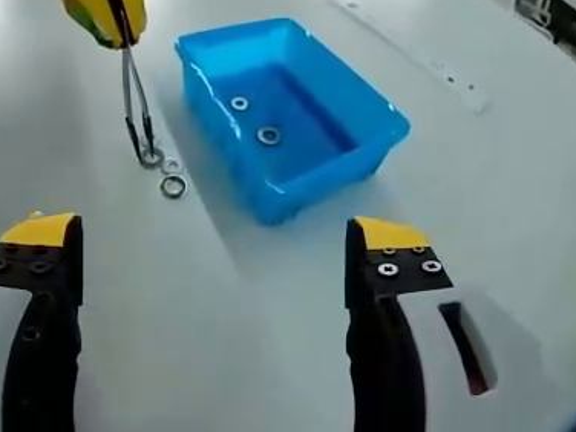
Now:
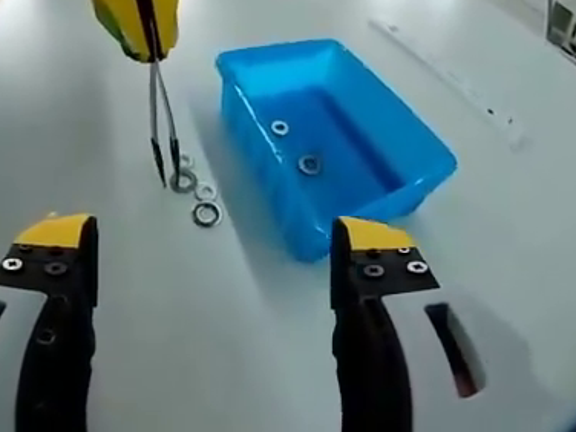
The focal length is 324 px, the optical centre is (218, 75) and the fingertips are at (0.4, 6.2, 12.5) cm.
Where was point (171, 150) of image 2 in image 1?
[145, 127]
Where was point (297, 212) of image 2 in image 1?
[258, 179]
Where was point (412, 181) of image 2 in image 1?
[367, 144]
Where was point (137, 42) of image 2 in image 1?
[109, 30]
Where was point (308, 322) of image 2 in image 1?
[278, 281]
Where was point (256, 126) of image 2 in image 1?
[216, 103]
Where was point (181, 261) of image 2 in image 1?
[154, 231]
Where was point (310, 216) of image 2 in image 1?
[270, 182]
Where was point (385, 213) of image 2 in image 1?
[342, 174]
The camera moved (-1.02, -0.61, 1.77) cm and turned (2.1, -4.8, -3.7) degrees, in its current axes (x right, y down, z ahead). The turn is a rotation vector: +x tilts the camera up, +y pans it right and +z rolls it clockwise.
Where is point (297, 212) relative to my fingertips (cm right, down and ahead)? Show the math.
Same point in image 1: (258, 179)
Lens distortion: too large to triangulate
Depth by eye ≈ 15.9 cm
Right of the camera ≈ 4.3 cm
Down from the camera ≈ 7.3 cm
From the fingertips = (right, down, depth) - fingertips = (4.3, 7.3, 15.9) - (0.4, 6.2, 12.5) = (3.9, 1.1, 3.4) cm
Between the fingers? no
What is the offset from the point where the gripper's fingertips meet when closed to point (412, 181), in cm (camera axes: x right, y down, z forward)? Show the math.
Same point in image 1: (367, 144)
Lens distortion: too large to triangulate
Depth by eye ≈ 20.0 cm
Right of the camera ≈ 14.5 cm
Down from the camera ≈ 7.9 cm
From the fingertips = (right, down, depth) - fingertips = (14.5, 7.9, 20.0) - (0.4, 6.2, 12.5) = (14.1, 1.7, 7.5) cm
Between the fingers? no
